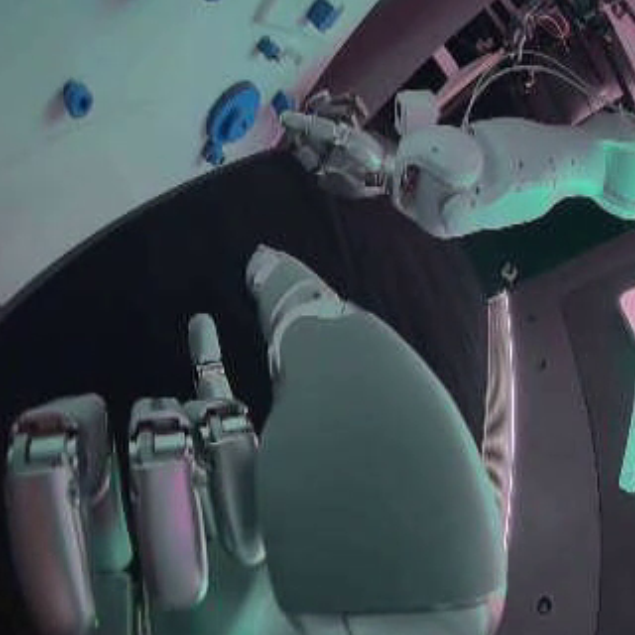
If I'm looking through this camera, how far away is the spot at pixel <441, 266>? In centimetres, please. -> 178.1 cm
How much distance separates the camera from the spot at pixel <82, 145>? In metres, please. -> 0.117 m
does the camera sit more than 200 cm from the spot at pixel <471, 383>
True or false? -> false
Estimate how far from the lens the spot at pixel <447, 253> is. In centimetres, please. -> 197.9 cm
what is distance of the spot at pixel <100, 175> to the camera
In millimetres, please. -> 151 mm
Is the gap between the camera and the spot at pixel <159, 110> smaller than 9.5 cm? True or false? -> false
